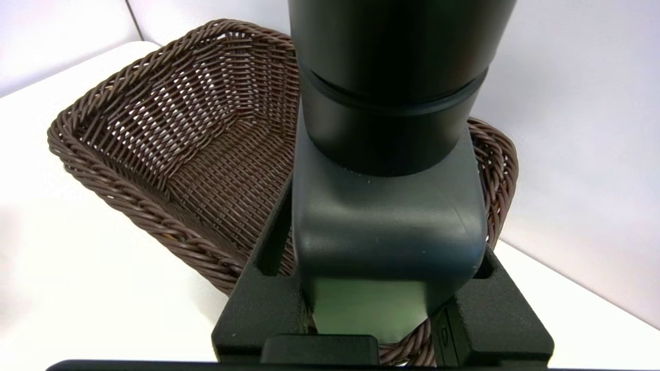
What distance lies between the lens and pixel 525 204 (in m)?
0.28

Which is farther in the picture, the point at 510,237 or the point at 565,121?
the point at 510,237

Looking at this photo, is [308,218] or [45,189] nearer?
[308,218]

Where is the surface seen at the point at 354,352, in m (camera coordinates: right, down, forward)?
(0.004, 0.032, 0.064)

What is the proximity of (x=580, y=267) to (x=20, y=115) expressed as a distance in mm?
589

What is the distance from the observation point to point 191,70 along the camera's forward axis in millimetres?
305

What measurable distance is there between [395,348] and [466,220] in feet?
0.39

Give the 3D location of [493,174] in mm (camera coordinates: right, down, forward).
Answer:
(108, -9, 224)

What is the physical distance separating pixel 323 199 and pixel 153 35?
1.721ft

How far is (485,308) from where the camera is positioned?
0.247ft

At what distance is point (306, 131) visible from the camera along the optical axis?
71 millimetres

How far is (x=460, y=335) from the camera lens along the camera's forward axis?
73 millimetres

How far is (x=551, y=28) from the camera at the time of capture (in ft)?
0.61

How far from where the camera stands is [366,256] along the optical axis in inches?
2.41

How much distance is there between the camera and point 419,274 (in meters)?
0.06

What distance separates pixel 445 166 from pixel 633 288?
0.993 feet

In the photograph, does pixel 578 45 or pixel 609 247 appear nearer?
pixel 578 45
